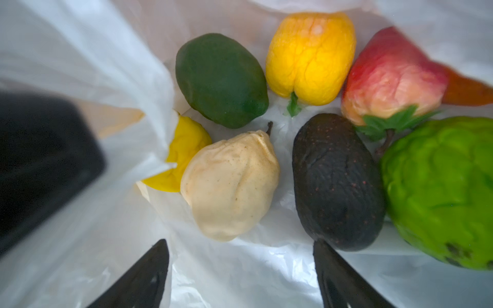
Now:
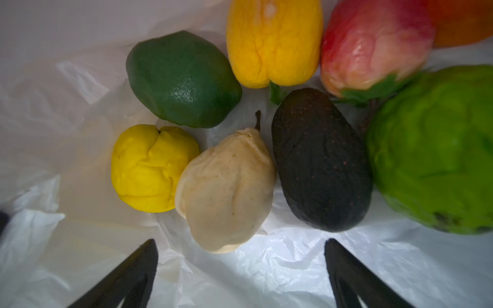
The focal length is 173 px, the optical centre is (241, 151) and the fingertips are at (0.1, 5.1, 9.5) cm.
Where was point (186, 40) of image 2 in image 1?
[234, 47]
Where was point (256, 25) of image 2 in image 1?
[302, 36]
